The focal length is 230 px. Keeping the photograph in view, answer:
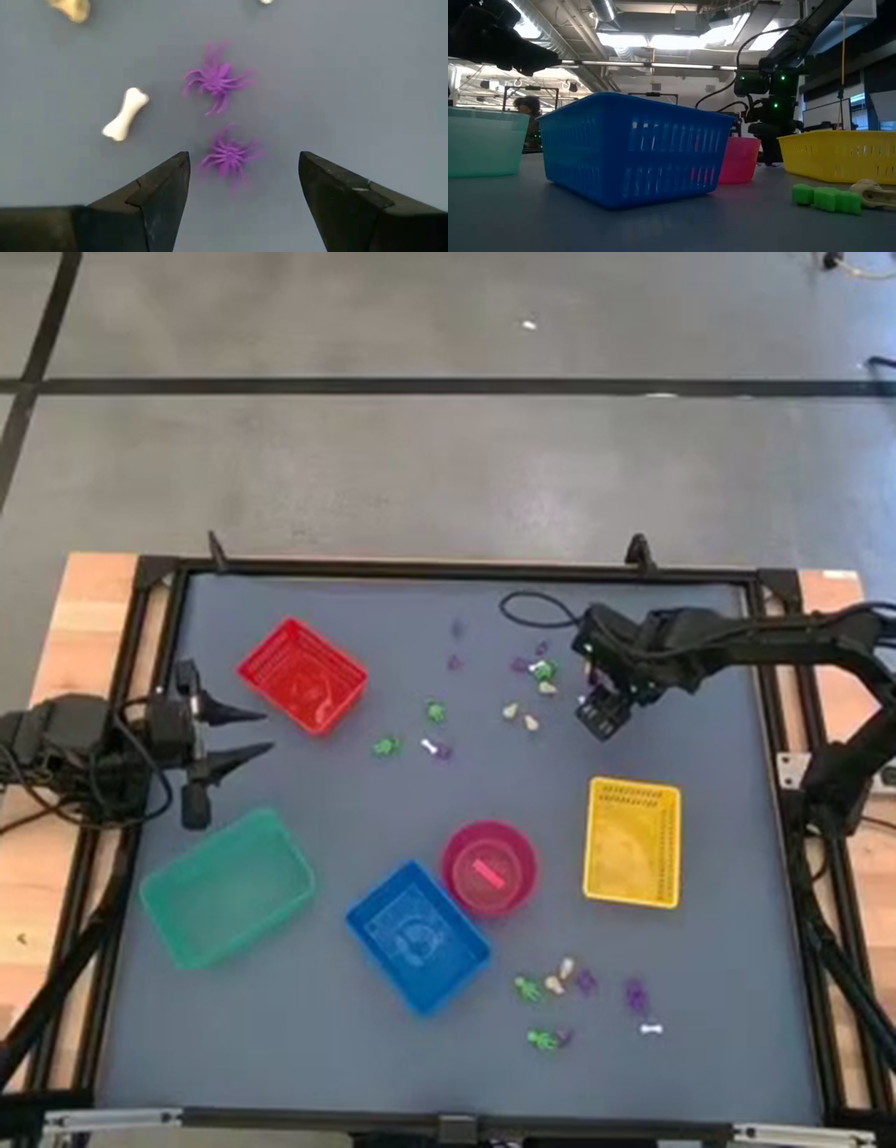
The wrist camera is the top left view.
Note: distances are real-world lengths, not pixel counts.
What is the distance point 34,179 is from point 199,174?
0.253ft

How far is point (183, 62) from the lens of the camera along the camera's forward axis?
11.0 centimetres

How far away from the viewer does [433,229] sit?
1.83 inches

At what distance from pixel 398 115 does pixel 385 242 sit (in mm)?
99

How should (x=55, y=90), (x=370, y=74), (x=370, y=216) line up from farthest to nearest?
1. (x=370, y=74)
2. (x=55, y=90)
3. (x=370, y=216)

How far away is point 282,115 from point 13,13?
0.13 meters

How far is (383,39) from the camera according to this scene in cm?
12.3

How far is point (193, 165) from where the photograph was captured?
0.382ft

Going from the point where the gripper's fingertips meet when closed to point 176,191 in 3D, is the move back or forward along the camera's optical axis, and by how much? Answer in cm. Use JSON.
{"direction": "back", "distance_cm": 2.8}

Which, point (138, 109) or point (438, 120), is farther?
point (438, 120)

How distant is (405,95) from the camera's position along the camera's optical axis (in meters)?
0.13

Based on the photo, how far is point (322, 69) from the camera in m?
0.12

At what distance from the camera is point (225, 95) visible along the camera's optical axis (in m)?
0.11

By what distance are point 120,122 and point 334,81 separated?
0.362 feet

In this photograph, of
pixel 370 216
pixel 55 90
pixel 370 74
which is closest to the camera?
pixel 370 216

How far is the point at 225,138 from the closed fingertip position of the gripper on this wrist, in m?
0.02

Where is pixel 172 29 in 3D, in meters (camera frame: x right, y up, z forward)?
(-0.024, 0.045, 0.107)

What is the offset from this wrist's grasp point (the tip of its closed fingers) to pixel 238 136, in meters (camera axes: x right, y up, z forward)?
(-0.002, 0.013, 0.009)

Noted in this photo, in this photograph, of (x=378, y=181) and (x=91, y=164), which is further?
(x=378, y=181)

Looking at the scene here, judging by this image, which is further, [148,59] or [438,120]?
[438,120]

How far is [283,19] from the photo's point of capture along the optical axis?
0.374 ft

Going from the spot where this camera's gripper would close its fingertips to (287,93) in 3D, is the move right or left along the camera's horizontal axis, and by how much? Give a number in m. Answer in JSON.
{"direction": "right", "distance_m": 0.023}

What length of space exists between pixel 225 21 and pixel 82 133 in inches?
3.39

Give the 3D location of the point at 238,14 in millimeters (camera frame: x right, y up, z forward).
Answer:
(7, 54, 111)

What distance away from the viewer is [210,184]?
119mm

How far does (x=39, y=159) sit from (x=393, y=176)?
0.618ft

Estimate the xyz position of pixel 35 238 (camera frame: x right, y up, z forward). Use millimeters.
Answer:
(-30, -18, 37)
